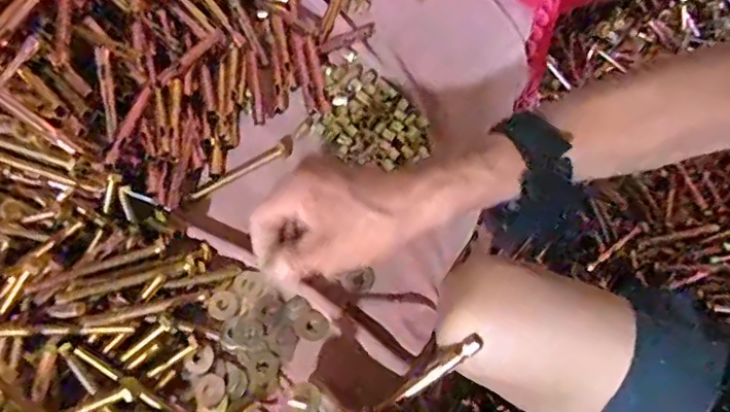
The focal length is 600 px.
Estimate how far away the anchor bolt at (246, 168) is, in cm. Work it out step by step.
Edges: (186, 201), (292, 138)
Real span ≈ 11.5 cm
Span in the image = √((292 - 186)² + (201 - 138)²) = 123 px
Depth = focal length · real span / span in the image = 600 · 11.5 / 123 = 56.1 cm
